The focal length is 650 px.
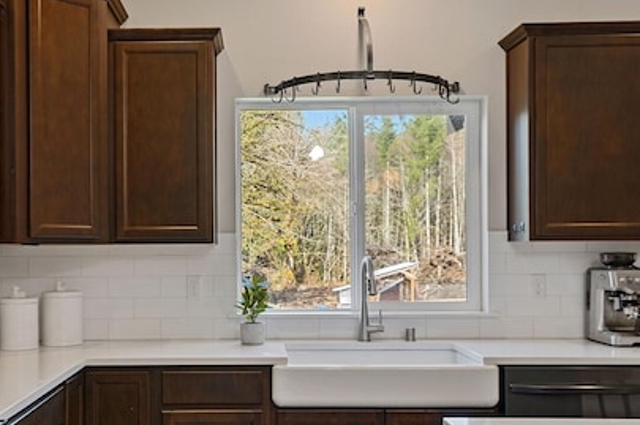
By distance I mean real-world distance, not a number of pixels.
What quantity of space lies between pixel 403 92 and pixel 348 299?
1091 mm

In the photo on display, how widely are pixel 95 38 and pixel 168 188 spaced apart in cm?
72

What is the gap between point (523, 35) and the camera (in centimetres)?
317

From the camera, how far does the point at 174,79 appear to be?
2.92 m

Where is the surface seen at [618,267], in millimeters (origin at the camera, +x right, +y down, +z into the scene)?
(1409, 267, 3285)

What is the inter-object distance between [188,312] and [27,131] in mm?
1161

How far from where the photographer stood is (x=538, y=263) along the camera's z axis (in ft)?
11.2

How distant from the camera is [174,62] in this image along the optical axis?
2.93 meters

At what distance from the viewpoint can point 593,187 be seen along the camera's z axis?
3.11 m

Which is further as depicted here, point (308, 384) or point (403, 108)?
point (403, 108)

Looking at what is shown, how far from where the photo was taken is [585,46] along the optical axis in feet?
10.3

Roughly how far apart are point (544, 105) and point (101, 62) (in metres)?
2.00

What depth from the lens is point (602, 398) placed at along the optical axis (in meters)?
2.77

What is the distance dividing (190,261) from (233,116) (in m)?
0.77

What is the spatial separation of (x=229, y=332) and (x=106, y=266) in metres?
0.70

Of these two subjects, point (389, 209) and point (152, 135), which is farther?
point (389, 209)

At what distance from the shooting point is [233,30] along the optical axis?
10.9 feet

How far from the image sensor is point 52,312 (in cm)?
285

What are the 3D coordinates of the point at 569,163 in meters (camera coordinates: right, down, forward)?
(1.12, -0.22, 3.11)

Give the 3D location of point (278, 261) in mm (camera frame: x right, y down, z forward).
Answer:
(-215, 254, 3368)

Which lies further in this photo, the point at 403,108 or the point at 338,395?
the point at 403,108
